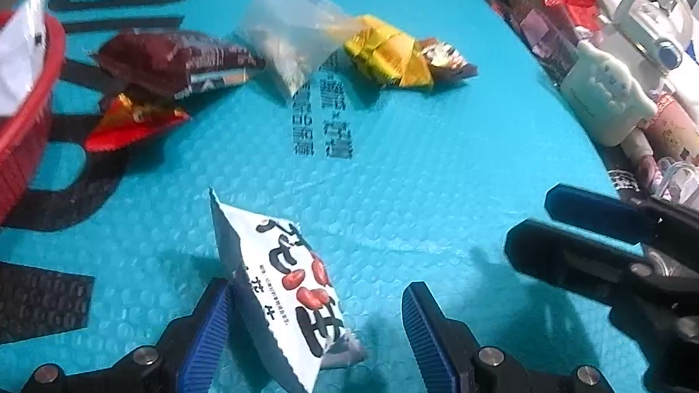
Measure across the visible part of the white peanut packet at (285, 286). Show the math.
Actual size ≈ 3.4 cm
Edge pixels: (236, 309), (326, 269)
Apparent size = √((326 - 236)² + (309 - 269)²) = 98 px
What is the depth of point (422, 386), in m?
0.131
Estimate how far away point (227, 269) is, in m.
0.118
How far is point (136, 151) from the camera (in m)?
0.172
